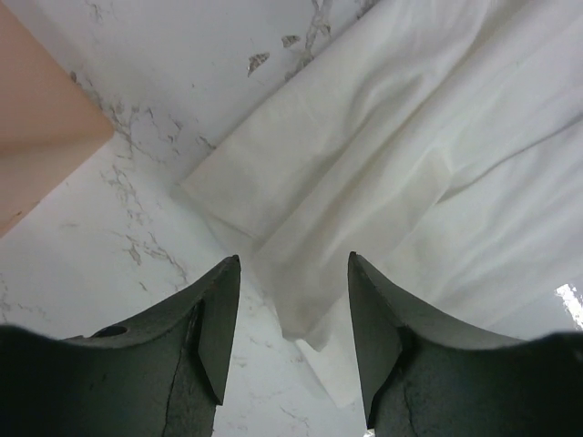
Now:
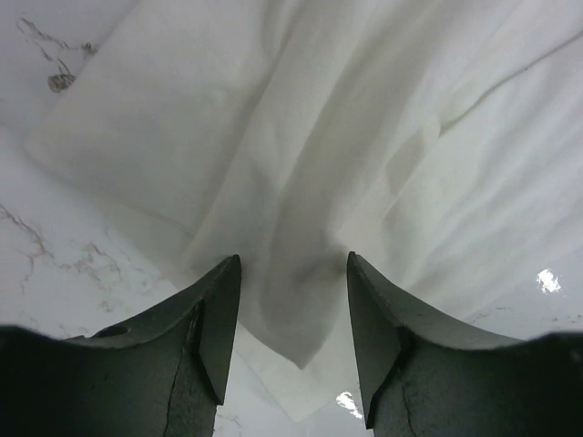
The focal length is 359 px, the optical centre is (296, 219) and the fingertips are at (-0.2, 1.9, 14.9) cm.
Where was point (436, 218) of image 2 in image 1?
[455, 252]
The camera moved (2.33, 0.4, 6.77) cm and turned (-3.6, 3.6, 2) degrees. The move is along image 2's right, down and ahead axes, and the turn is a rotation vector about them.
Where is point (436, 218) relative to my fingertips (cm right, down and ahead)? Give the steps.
Match in image 1: (455, 252)
Lens distortion: small
Corrected for the turn = (455, 252) rotated by (3.6, -3.6, -2) degrees = (429, 224)
Disparity in x = 429 - 436 = -7 px, too small to triangulate
Depth: about 16.6 cm
Right of the camera = (x - centre x) * depth / focal length = (436 - 296) * 16.6 / 359 = 6.5 cm
Down from the camera = (y - centre y) * depth / focal length = (218 - 219) * 16.6 / 359 = 0.0 cm
From the fingertips = (right, down, depth) - fingertips = (6.5, 0.0, 16.6) - (-0.2, 1.9, 14.9) = (6.7, -1.9, 1.7) cm
Would the fingertips close on that exact spot? no
